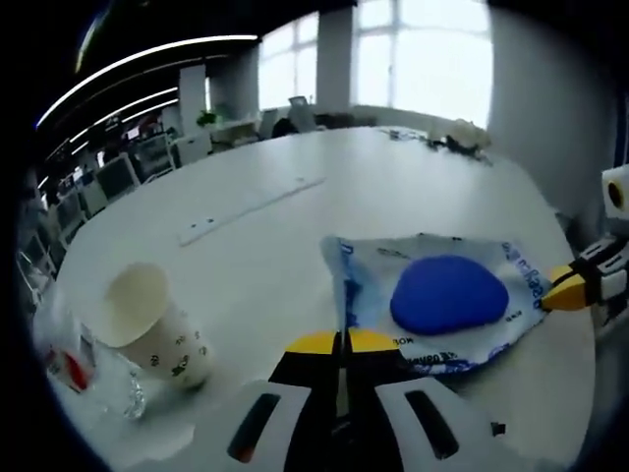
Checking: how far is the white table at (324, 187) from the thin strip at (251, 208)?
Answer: I'd say 0.14 meters.
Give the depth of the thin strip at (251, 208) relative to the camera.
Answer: Somewhere near 0.31 meters.
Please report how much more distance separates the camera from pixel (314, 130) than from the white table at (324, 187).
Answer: By about 1.17 meters.
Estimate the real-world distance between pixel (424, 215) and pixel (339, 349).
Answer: About 0.27 meters apart.
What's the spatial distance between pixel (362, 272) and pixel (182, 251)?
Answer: That's roughly 0.24 meters.
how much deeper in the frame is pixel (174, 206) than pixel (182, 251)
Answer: Estimated 0.11 meters.
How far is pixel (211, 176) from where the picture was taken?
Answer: 0.46 meters.
